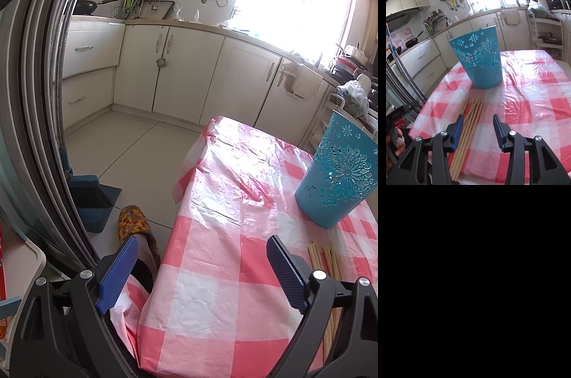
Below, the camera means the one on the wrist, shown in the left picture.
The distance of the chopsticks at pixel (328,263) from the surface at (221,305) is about 16.6 centimetres.
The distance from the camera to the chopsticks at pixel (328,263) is 17.0 centimetres.
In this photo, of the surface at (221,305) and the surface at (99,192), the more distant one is the surface at (99,192).
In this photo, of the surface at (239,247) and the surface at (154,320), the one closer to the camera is the surface at (154,320).
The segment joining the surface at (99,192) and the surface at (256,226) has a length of 43.3 centimetres.
